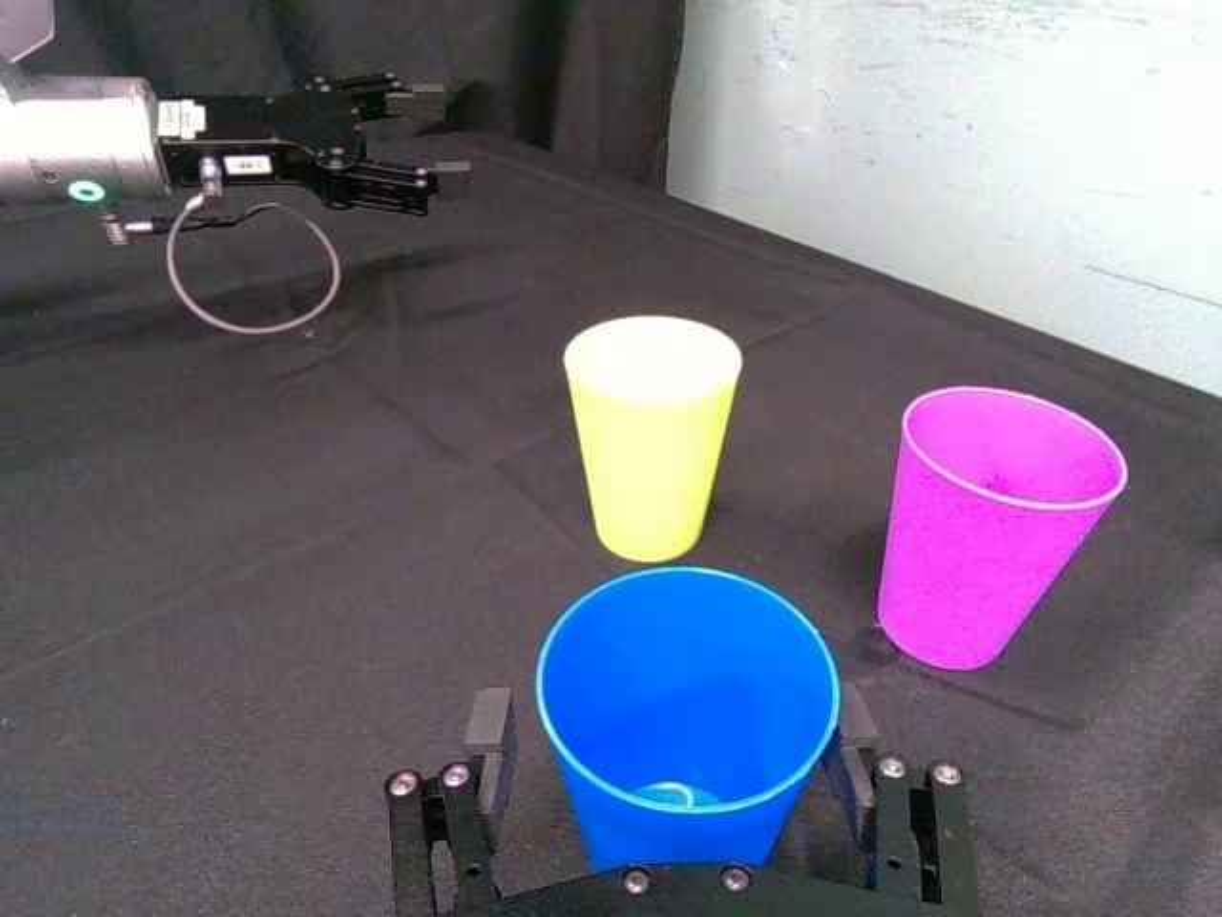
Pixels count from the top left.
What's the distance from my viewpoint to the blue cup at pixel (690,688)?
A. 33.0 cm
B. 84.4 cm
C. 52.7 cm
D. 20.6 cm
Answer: D.
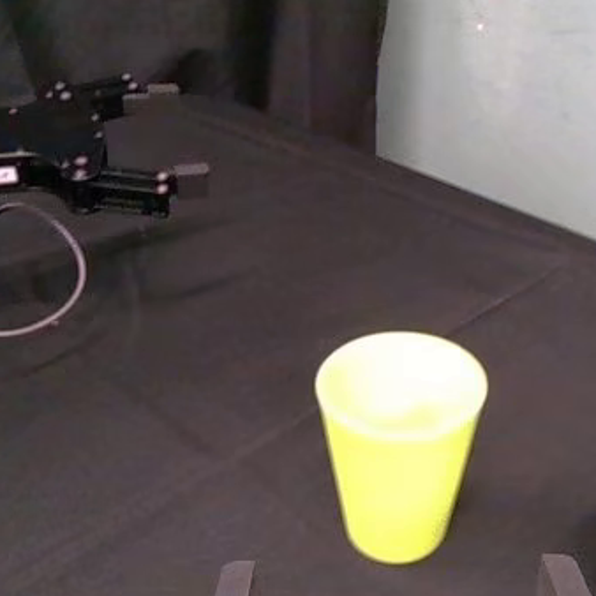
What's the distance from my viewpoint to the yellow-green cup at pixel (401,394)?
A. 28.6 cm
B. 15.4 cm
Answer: A.
